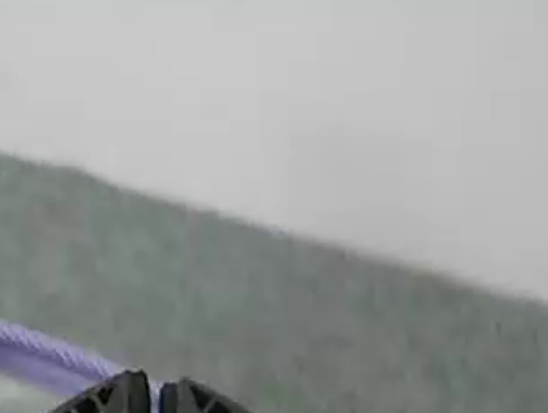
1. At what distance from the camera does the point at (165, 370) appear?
42.8 cm
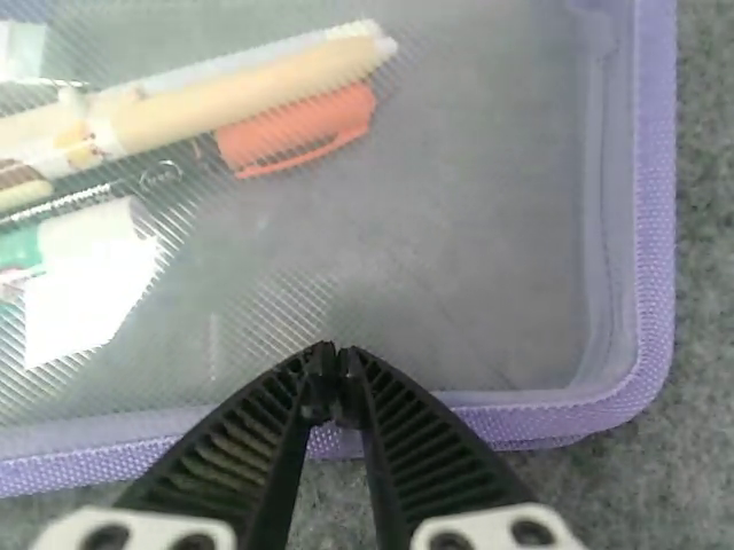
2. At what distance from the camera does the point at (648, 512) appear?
13.5 cm
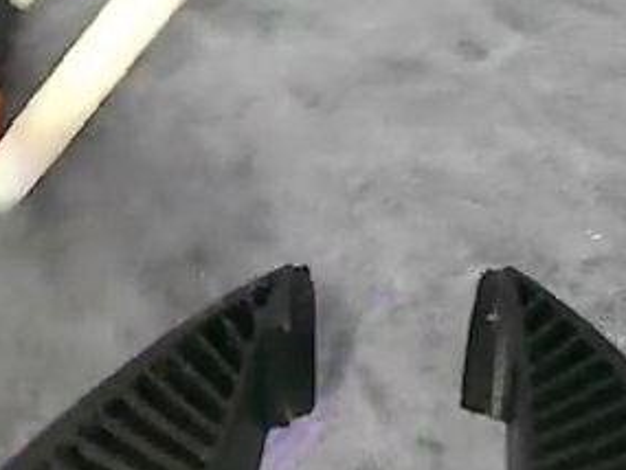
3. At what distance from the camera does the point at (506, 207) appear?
22.6 cm
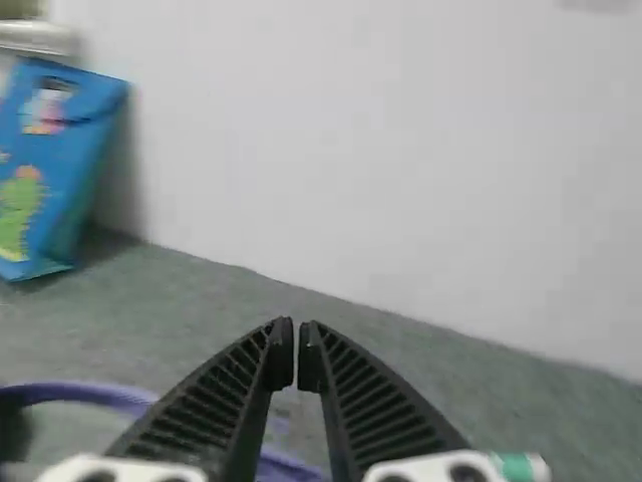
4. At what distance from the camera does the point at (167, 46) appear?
52.0 cm
